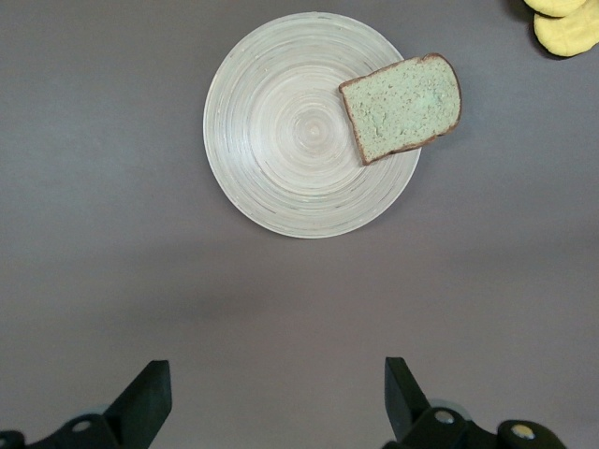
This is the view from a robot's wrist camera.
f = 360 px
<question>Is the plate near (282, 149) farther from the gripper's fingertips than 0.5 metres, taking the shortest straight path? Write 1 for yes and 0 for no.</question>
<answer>0</answer>
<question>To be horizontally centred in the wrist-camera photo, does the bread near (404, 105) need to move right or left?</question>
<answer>Left</answer>
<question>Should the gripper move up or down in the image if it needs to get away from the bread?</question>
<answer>Down</answer>
